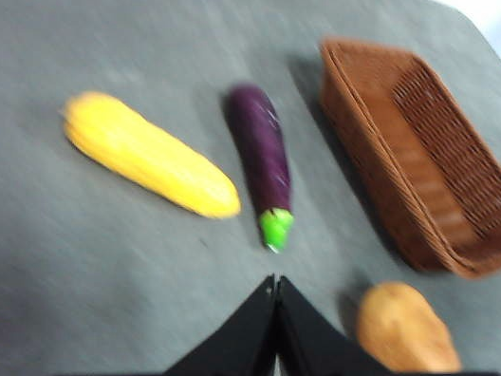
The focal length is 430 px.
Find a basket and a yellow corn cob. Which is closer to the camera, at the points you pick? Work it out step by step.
Basket: at (451, 208), depth ≈ 49.4 cm
Yellow corn cob: at (102, 126), depth ≈ 28.8 cm
Depths: 28.8 < 49.4
Answer: yellow corn cob
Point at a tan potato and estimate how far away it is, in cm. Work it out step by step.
Pixel: (402, 331)
Opposite edges: (358, 326), (447, 328)
Span in the image = √((447 − 358)² + (328 − 326)²) = 89 px
Actual span ≈ 6.8 cm
Distance = focal length × actual span ÷ span in the image = 430 × 6.8 ÷ 89 = 32.9 cm
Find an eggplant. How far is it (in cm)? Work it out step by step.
Pixel: (252, 118)
Opposite edges: (244, 172), (285, 159)
Span in the image = √((285 − 244)² + (172 − 159)²) = 43 px
Actual span ≈ 3.9 cm
Distance = focal length × actual span ÷ span in the image = 430 × 3.9 ÷ 43 = 39.0 cm
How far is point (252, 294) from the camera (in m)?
0.116
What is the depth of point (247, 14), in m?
0.521
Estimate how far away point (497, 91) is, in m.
0.832
